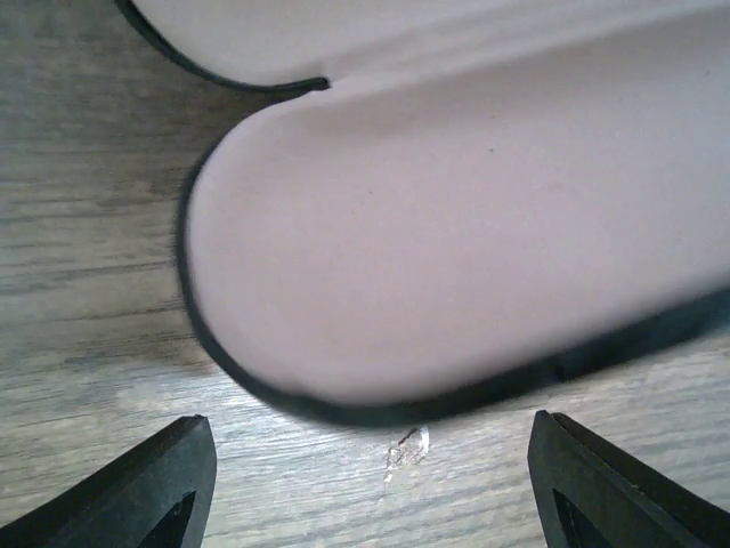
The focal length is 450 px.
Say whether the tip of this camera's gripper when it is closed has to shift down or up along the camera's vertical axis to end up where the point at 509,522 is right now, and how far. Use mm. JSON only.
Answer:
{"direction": "down", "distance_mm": 58}

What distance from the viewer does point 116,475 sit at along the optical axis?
0.215 feet

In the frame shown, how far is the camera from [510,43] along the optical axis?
0.309 feet

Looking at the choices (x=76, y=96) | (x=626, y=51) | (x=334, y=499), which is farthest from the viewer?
(x=334, y=499)

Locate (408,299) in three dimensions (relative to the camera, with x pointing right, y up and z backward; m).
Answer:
(0.010, -0.005, -0.112)

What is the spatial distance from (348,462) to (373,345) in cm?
4.3

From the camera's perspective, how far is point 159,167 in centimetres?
8.7

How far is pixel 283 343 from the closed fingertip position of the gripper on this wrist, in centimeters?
3.1

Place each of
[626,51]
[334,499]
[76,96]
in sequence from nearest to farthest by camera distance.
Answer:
[76,96], [626,51], [334,499]

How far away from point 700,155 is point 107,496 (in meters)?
0.151

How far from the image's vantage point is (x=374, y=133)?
0.095 metres

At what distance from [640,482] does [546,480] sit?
0.027 metres

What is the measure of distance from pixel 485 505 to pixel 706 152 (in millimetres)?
132

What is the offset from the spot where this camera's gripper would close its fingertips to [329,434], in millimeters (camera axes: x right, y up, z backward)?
(-12, -10, -31)

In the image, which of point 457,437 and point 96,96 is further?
point 457,437

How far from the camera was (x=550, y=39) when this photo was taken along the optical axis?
0.096m

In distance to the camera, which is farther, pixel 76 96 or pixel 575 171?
pixel 575 171

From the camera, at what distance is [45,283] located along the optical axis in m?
0.090

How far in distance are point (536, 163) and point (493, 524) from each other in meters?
0.133

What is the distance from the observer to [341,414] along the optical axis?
0.124 meters

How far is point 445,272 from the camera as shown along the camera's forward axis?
111 millimetres

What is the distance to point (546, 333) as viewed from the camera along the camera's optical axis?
12.8 centimetres

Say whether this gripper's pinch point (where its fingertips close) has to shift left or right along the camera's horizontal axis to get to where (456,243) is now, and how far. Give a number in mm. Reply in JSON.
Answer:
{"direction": "right", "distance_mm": 21}

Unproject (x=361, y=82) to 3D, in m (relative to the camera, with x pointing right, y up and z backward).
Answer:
(-0.002, 0.039, -0.090)

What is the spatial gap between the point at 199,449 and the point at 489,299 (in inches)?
3.05

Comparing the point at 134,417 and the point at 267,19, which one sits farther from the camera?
the point at 134,417

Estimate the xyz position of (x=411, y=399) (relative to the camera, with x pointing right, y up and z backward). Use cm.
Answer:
(1.2, -3.4, -12.7)
